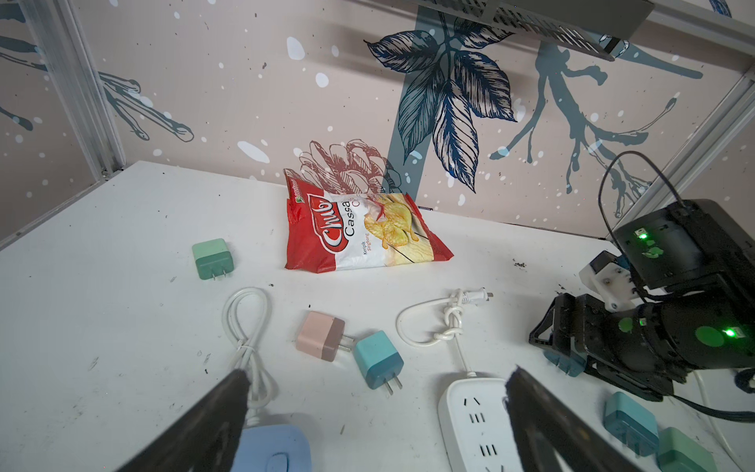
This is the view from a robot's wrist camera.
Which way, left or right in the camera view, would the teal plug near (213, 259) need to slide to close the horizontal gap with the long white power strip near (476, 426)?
right
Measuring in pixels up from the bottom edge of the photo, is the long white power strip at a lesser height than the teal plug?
yes
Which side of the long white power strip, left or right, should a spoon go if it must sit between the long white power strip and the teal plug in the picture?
left
